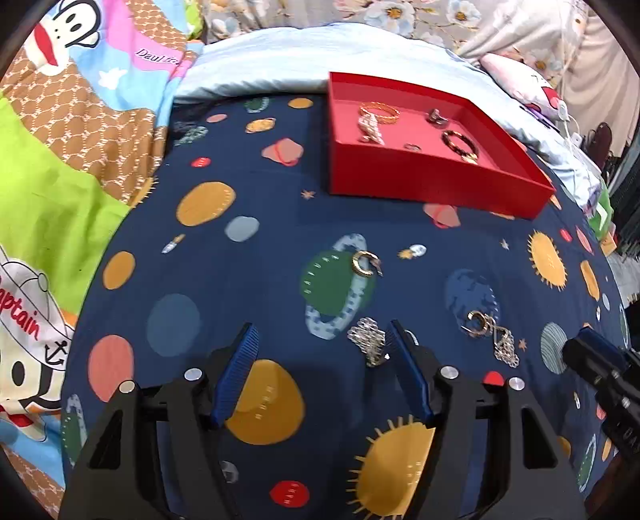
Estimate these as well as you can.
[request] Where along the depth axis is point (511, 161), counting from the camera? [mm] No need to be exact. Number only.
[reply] 229
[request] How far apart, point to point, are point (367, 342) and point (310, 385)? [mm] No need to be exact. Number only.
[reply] 41
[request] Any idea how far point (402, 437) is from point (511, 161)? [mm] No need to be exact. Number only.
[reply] 329
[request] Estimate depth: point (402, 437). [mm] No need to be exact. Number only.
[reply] 102
